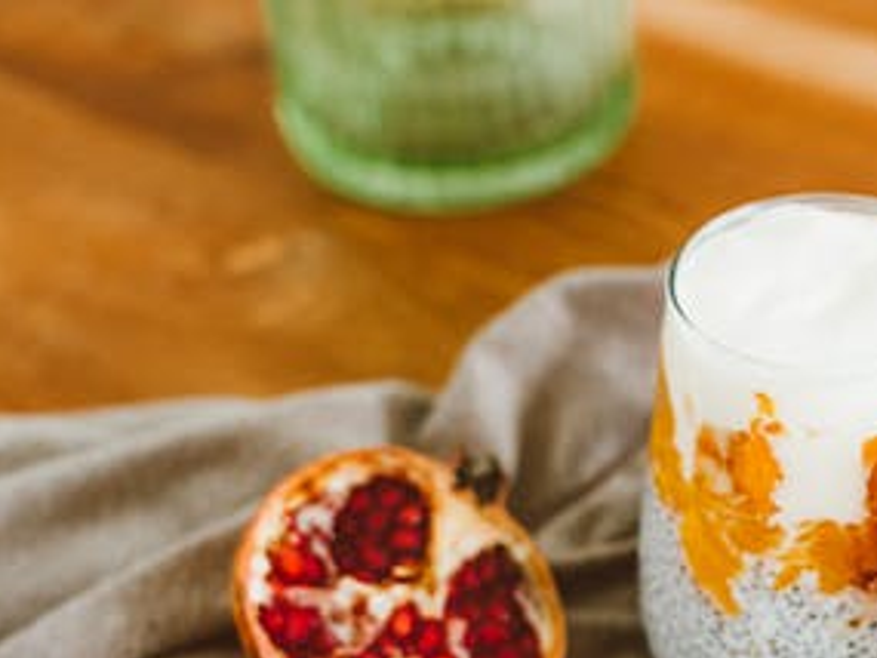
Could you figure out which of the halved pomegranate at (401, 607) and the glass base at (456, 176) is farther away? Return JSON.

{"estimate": "glass base"}

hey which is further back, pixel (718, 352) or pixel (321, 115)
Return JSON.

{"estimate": "pixel (321, 115)"}

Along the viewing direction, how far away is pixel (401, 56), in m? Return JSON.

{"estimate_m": 0.763}

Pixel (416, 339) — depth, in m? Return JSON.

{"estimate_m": 0.738}

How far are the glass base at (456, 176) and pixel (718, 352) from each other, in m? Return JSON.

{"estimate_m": 0.225}

